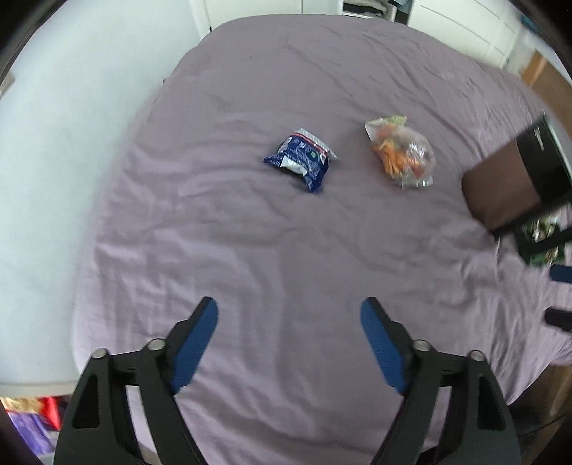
[INFO] camera depth of pixel (324, 418): 192 millimetres
[INFO] straight-line distance pixel (270, 235) to pixel (156, 174): 226 millimetres
[INFO] camera-nearest of pixel (427, 252) and pixel (350, 138): pixel (427, 252)
[INFO] pixel (350, 138) → pixel (427, 252) length: 207 millimetres
[INFO] d(pixel (338, 392), pixel (296, 182)): 271 millimetres
[INFO] pixel (296, 182) camera range: 292 millimetres
